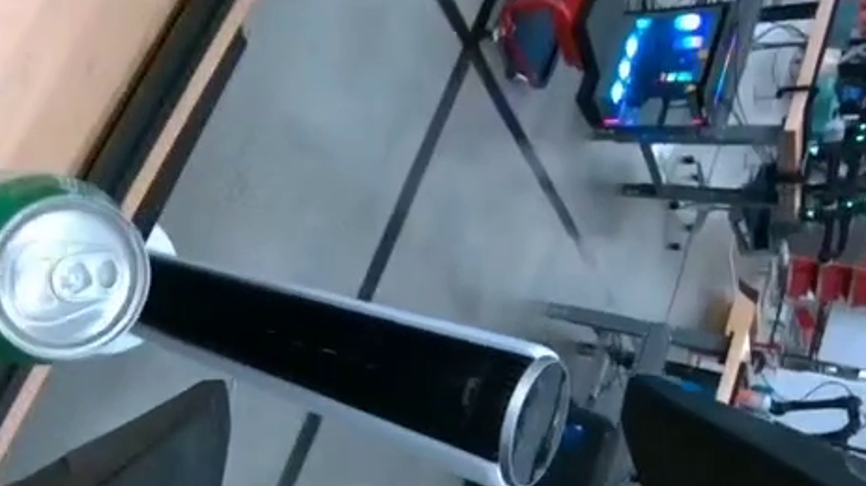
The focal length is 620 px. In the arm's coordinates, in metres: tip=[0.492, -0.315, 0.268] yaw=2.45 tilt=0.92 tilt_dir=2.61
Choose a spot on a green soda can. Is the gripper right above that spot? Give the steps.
Green soda can: pixel (6, 249)
Where the gripper would land: (37, 303)
Offset right in the picture ≈ -0.007 m
Offset up in the picture ≈ 0.018 m
Picture right, in the arm's axes = (cos(yaw), sin(yaw)) = (cos(2.45), sin(2.45)) = (-0.770, 0.638)
Picture up, in the arm's axes = (-sin(yaw), cos(yaw)) = (-0.638, -0.770)
Move = offset right * picture right + offset up * picture up = -0.007 * (-0.770, 0.638) + 0.018 * (-0.638, -0.770) = (-0.006, -0.018) m
Goal = tip + move = (0.492, -0.315) + (-0.006, -0.018) = (0.486, -0.333) m
Length of the move = sqrt((-0.006)^2 + (-0.018)^2) = 0.019 m
Lined up (within 0.02 m)? 0.019 < 0.02, so yes
